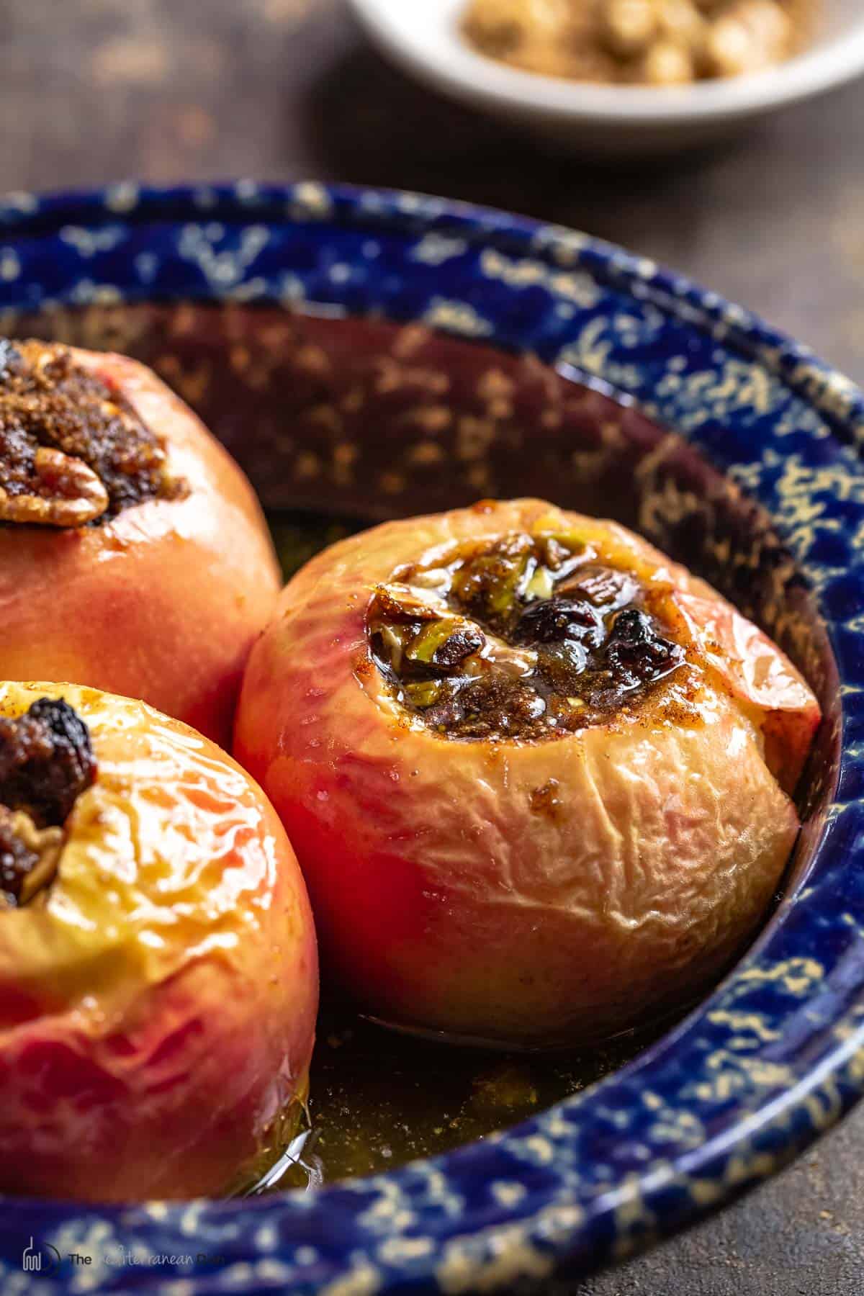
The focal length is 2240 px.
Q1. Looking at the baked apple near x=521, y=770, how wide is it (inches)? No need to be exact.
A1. 3

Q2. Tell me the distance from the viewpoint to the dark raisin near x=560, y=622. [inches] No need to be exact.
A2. 12

